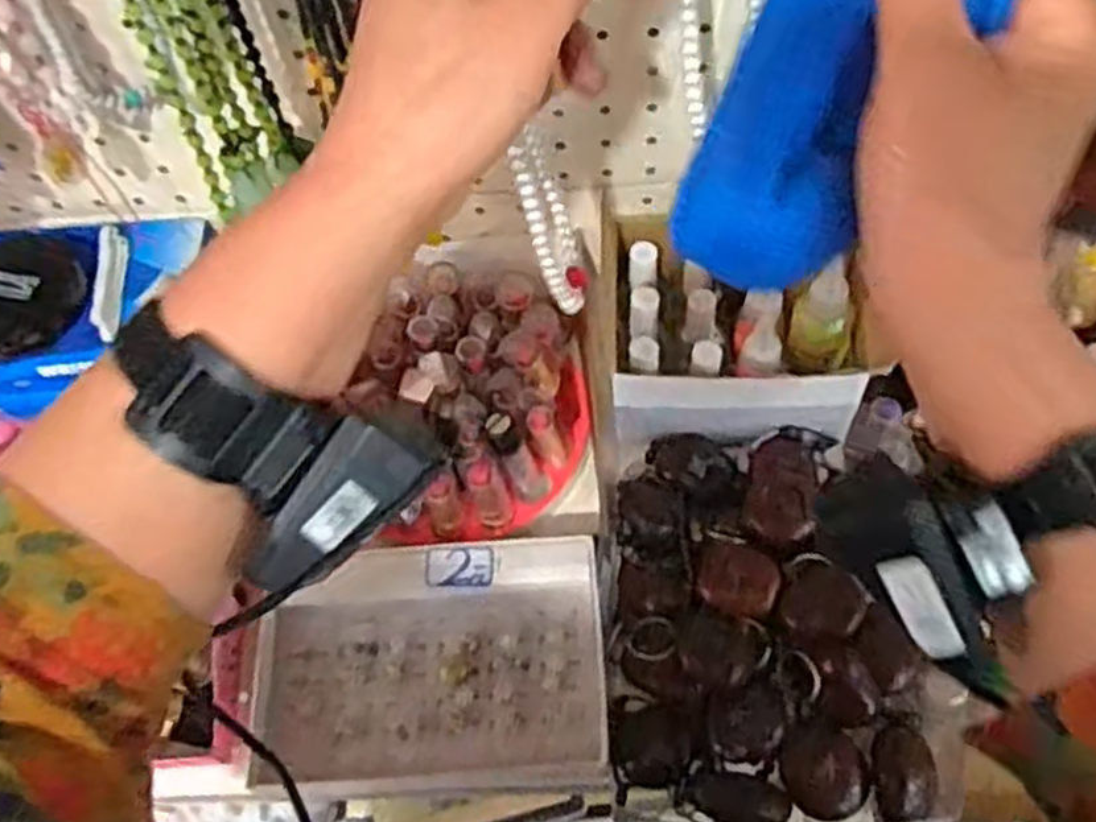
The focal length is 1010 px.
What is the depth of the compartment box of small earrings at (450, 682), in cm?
54.1
